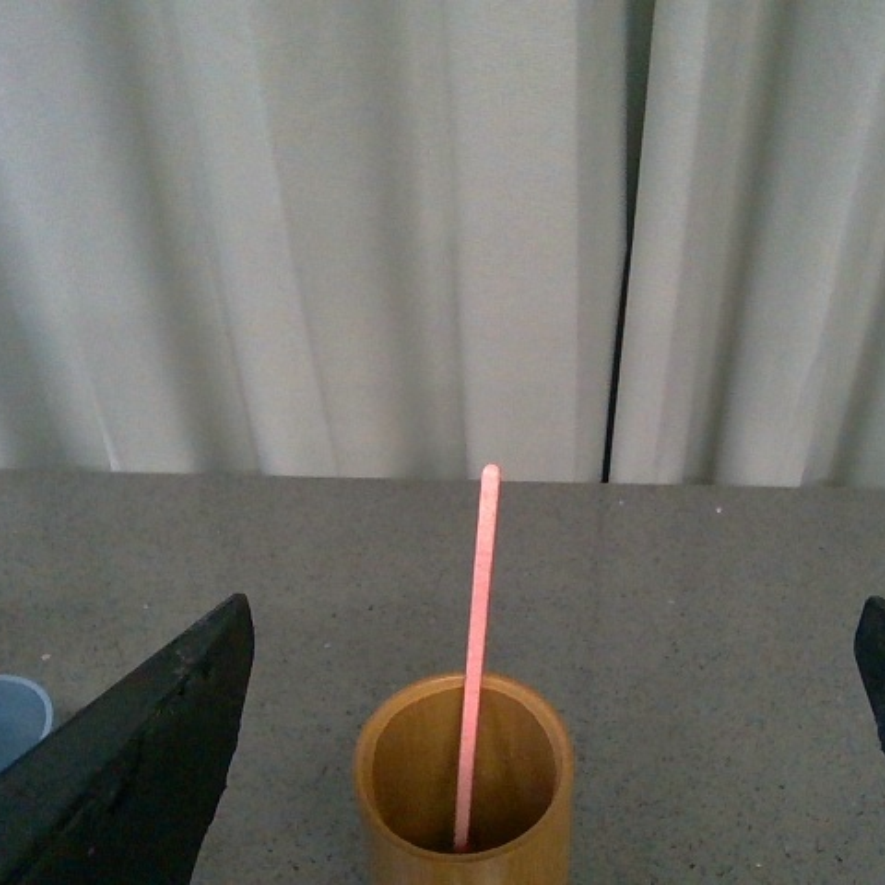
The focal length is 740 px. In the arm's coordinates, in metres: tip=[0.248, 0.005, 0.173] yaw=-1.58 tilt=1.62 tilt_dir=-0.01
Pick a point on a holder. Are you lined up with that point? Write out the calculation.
Holder: at (519, 788)
Going straight down, the gripper lands: below the image
Offset right in the image ≈ 0.002 m
Offset up in the image ≈ 0.126 m
Image right, in the arm's axes = (cos(yaw), sin(yaw)) = (cos(-1.58), sin(-1.58)) = (-0.009, -1.000)
Image up, in the arm's axes = (-sin(yaw), cos(yaw)) = (1.000, -0.009)
Move = offset right * image right + offset up * image up = 0.002 * (-0.009, -1.000) + 0.126 * (1.000, -0.009) = (0.126, -0.003) m
New position = tip + move = (0.248, 0.005) + (0.126, -0.003) = (0.374, 0.002) m
Length of the move = sqrt(0.126^2 + (-0.003)^2) = 0.126 m
Lined up (within 0.02 m)? 0.126 >= 0.02, so no
